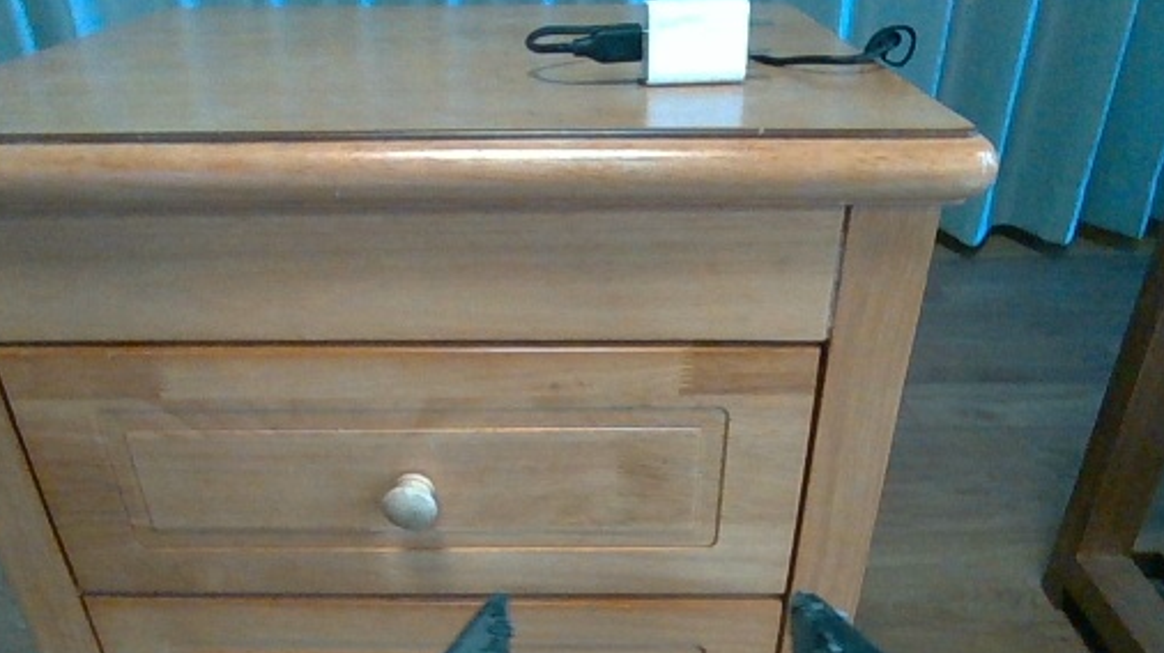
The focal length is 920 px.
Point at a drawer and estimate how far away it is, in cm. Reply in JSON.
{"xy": [203, 470], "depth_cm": 44.2}
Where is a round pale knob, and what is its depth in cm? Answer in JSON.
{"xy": [408, 504], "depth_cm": 42.9}
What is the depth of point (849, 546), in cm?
46.6
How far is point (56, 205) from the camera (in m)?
0.37
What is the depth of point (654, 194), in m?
0.36
